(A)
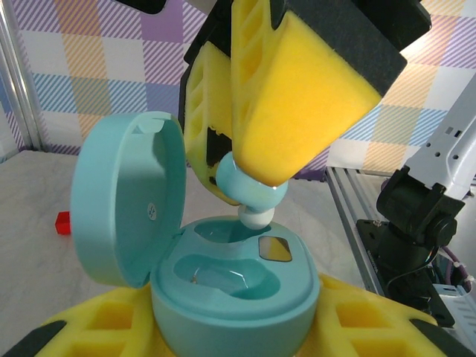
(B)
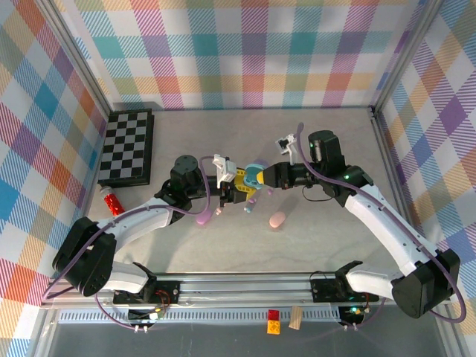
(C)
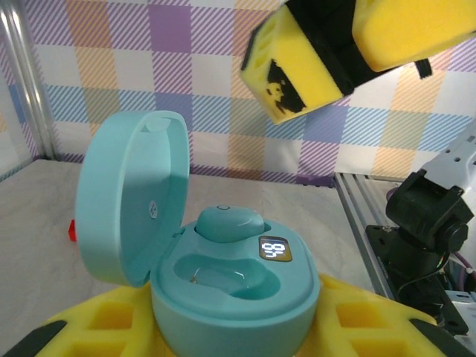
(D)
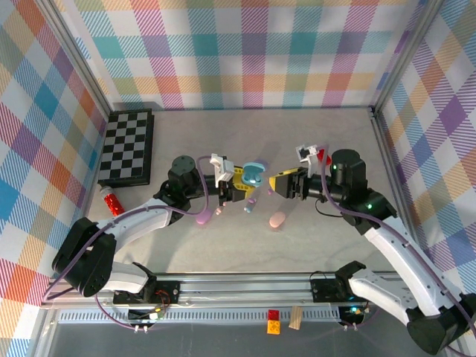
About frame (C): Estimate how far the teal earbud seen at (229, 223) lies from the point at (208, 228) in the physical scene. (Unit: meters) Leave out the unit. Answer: 0.006
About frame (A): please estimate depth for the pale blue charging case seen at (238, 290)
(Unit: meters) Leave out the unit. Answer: 0.068
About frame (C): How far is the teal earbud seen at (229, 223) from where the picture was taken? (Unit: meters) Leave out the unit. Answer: 0.083
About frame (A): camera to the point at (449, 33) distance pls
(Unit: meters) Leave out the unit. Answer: 0.566
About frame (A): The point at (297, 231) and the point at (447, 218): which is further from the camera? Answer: point at (297, 231)
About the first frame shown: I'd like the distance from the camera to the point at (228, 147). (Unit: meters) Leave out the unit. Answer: 0.095
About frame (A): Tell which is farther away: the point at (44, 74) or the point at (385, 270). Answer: point at (44, 74)
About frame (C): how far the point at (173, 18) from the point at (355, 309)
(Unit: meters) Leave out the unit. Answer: 0.657
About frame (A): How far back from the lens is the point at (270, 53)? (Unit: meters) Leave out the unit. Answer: 0.069
